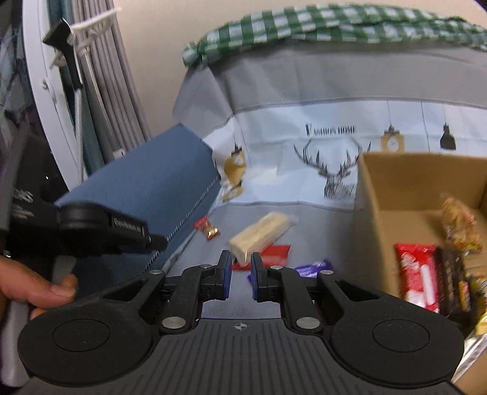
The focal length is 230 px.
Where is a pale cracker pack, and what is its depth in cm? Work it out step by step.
Pixel: (259, 233)
Endpoints: (253, 223), (270, 245)
Size in pixels = sqrt((270 - 253)**2 + (245 - 223)**2) = 28 px
Actual size ~ 4.4 cm
Depth = focal length * actual size / size in pixels = 230 * 4.4 / 28 = 36.1 cm
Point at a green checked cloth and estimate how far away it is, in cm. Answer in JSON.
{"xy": [304, 27], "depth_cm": 40.8}
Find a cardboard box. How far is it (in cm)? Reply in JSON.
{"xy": [369, 194], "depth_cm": 21.1}
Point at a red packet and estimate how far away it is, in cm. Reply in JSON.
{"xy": [418, 273], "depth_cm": 20.2}
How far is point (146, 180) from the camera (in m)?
0.357
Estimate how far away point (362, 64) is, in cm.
41.2
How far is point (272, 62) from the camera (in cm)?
48.6
